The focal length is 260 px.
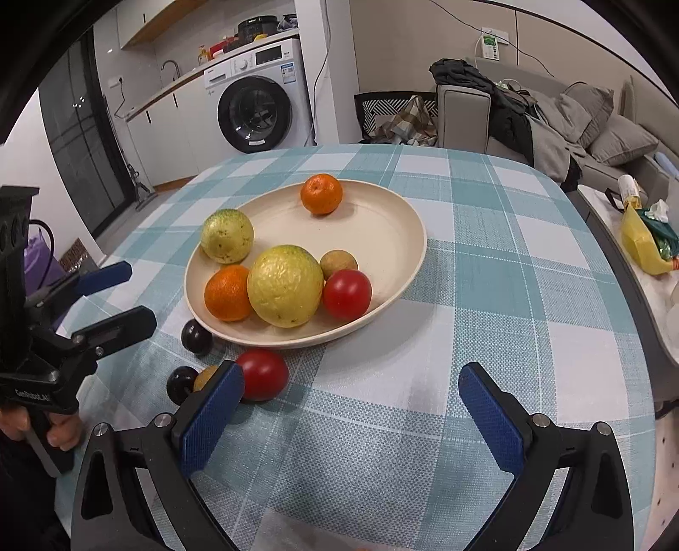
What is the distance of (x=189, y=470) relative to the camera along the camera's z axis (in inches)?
2.08

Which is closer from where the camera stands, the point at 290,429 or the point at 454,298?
the point at 290,429

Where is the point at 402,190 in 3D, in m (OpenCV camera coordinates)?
(0.062, -0.124, 0.294)

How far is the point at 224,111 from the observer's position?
1137mm

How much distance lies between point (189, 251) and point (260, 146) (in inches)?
53.33

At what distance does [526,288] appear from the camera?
178mm

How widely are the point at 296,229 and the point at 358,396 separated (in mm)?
177

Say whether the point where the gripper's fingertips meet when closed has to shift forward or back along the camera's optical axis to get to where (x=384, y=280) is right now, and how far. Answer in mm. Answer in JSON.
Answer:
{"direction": "forward", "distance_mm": 66}

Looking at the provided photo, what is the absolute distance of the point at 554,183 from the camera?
0.31m

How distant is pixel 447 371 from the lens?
145mm

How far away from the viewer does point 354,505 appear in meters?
0.10

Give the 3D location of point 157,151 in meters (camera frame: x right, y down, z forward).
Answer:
(-1.703, -1.243, 1.542)

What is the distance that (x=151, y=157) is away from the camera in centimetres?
159.5

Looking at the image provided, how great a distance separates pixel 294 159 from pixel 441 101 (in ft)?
2.69

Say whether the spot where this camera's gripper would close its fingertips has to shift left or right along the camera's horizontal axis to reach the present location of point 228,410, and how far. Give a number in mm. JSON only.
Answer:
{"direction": "left", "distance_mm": 50}

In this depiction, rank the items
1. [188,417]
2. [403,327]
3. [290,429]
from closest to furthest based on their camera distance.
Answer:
[188,417], [290,429], [403,327]

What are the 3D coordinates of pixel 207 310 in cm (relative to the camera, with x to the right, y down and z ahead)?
(-11.0, 1.3, 17.7)

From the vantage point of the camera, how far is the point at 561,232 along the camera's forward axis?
0.22m

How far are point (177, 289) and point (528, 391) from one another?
308 mm

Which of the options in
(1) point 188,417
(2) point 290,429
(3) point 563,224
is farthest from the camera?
(3) point 563,224

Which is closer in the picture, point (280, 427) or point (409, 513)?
point (409, 513)

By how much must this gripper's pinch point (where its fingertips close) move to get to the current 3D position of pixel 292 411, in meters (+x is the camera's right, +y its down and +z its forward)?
(-0.036, 0.033, 0.009)

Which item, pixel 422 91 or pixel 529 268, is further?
pixel 422 91

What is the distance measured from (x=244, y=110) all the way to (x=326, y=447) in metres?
1.78

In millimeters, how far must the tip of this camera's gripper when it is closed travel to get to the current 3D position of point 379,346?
38

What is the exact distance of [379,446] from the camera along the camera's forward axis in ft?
0.40

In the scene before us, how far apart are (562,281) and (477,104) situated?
97.5cm
